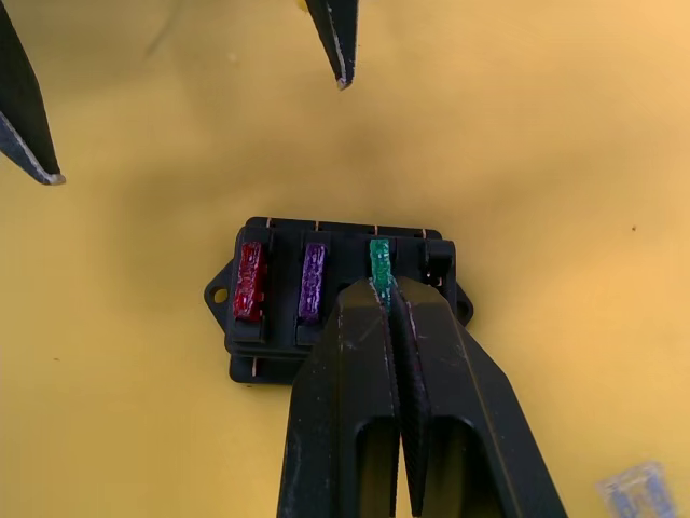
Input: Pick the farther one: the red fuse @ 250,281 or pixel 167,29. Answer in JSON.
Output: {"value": "pixel 167,29"}
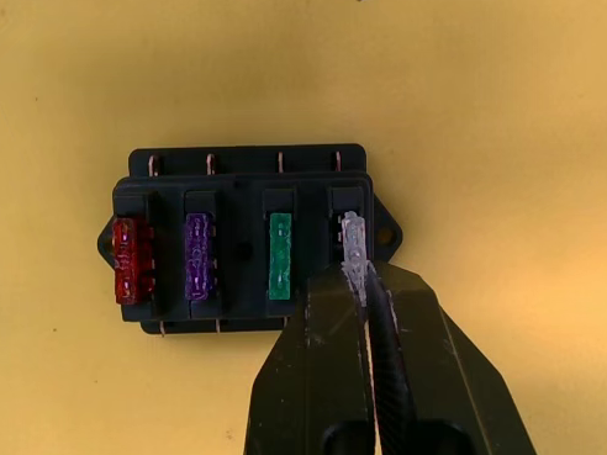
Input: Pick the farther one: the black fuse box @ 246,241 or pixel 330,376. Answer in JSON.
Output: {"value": "black fuse box @ 246,241"}
